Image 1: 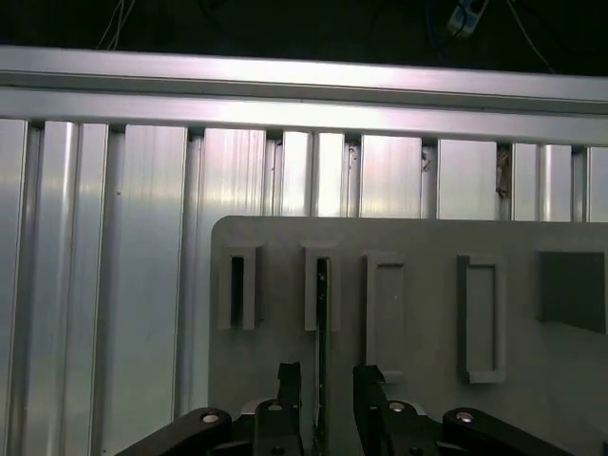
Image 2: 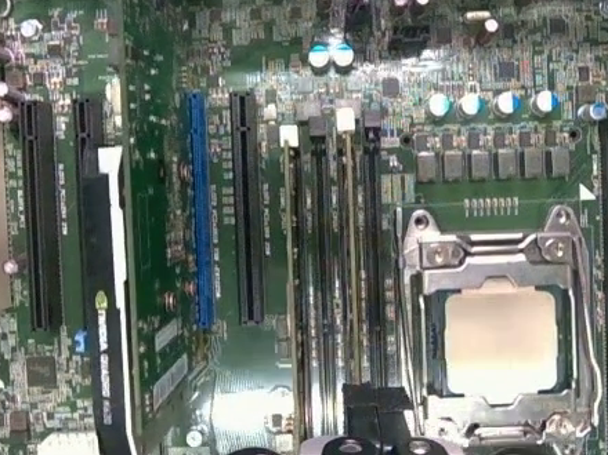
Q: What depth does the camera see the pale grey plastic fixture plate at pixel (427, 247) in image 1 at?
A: 18.2 cm
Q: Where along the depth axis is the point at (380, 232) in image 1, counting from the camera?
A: 18.2 cm
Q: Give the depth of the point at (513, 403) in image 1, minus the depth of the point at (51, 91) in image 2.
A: -4.0 cm
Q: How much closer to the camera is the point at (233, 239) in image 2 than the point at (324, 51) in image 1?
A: 79.8 cm
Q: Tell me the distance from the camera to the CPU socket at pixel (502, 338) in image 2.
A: 20.8 cm
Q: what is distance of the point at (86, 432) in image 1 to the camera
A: 18.2 cm
